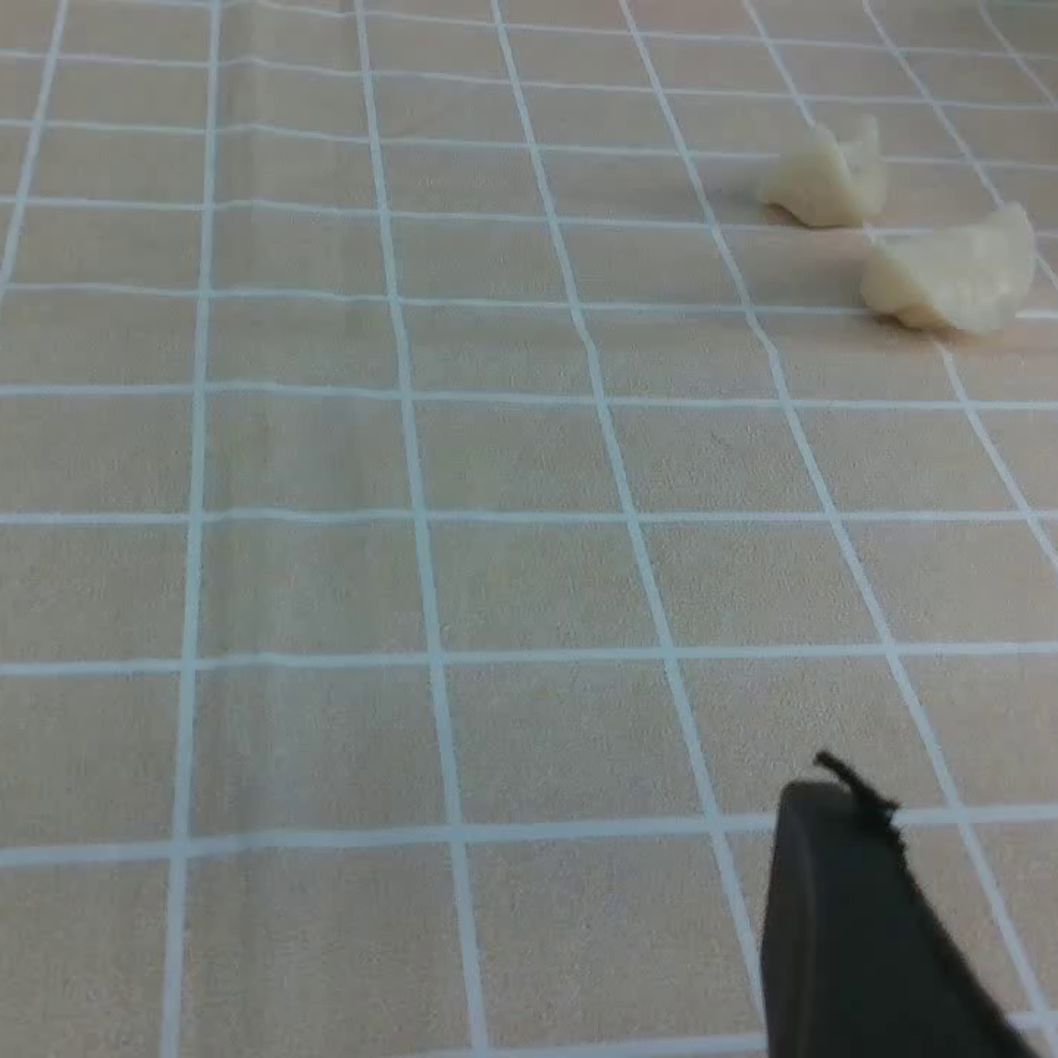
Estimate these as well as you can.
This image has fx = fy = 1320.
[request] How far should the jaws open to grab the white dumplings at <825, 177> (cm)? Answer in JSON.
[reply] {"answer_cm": 4.0}
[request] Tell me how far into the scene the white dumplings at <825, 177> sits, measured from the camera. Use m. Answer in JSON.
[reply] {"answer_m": 0.389}
